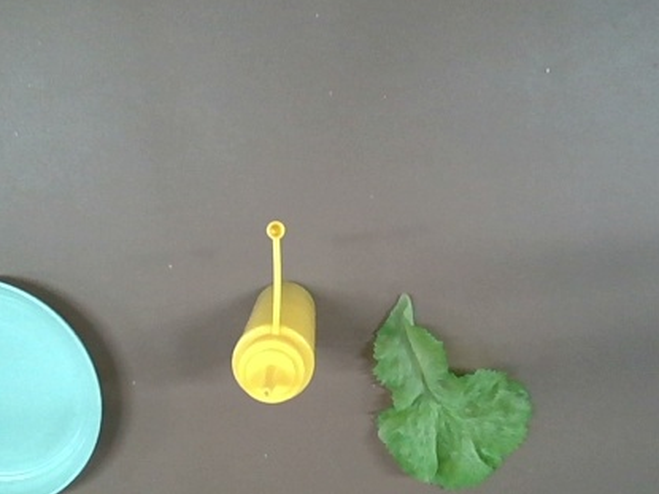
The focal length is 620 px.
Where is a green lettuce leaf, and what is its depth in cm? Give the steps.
Position in the image: (450, 428)
Edge pixels: (374, 358), (502, 458)
Size in the image = sqrt((502 - 374)**2 + (458 - 358)**2) = 162 px
True size ~ 13.9 cm
Distance = focal length * true size / size in the image = 620 * 13.9 / 162 = 53.2 cm
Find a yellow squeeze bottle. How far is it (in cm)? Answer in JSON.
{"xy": [273, 355], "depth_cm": 34.0}
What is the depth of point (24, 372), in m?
0.498
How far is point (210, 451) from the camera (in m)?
0.519
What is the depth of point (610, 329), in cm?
48.8
